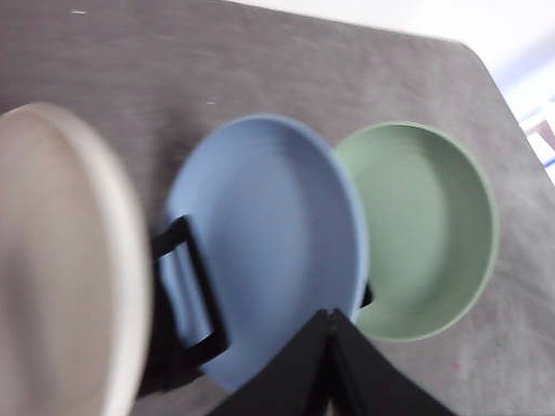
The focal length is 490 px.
In image terms, is the blue plate at x=268, y=198 left of the end effector?
A. No B. Yes
-> B
Looking at the image, is the green plate at x=423, y=189 situated on the gripper's left or right?
A. left B. right
-> B
